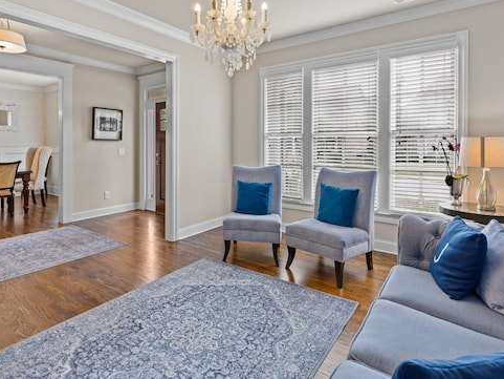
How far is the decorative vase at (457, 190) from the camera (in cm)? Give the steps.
Edge pixels: (459, 177), (454, 205)
Physical size ≈ 28.3 cm
Apparent size = √((459 − 454)² + (205 − 177)²) = 28 px
Focal length ≈ 320 px
Distance = focal length × physical size / apparent size = 320 × 28.3 / 28 = 323.4 cm
